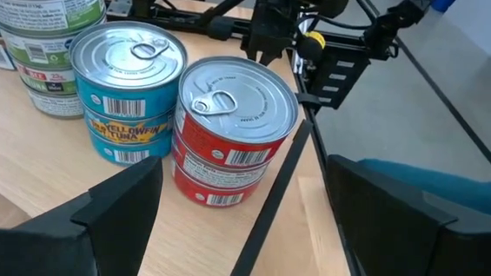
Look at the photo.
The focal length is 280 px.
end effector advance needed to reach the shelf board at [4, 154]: 12.5 centimetres
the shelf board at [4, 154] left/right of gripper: left
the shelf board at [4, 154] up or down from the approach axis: down
